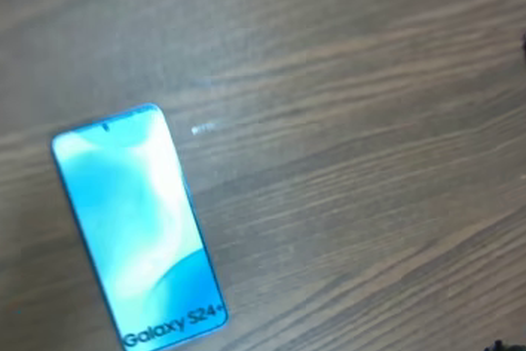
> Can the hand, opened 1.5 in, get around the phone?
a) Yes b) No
b
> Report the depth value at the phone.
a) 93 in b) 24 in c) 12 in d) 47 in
c
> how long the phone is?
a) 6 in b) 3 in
a
